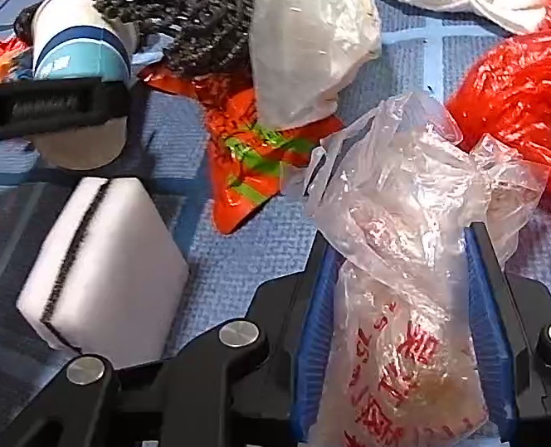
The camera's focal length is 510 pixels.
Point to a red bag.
x=536, y=89

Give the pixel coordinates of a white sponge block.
x=104, y=274

